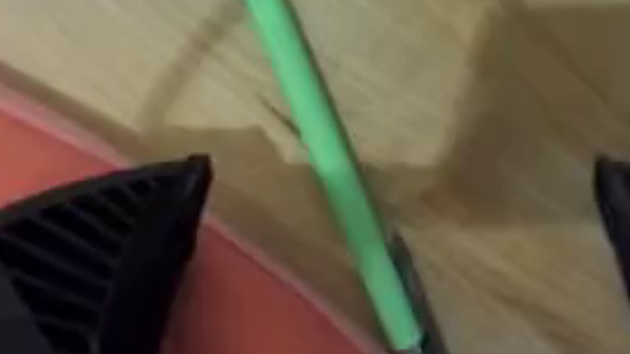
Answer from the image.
**If I'm looking through this camera, how far away is pixel column 155, row 69?**
Around 0.244 meters

**Who's farther from the camera here, pixel column 336, row 45 or pixel column 85, row 216?**
Pixel column 336, row 45

**Work out how far pixel column 293, row 5 is from the camera's viewpoint.**
Around 0.233 meters

**Using depth, how far is pixel column 165, row 139 from pixel column 593, row 237?**
Around 0.124 meters

**Quick one: depth of pixel column 165, row 139?**
Around 0.248 meters

**Please report the distance between the lens and pixel column 333, row 1.**
Around 0.232 meters

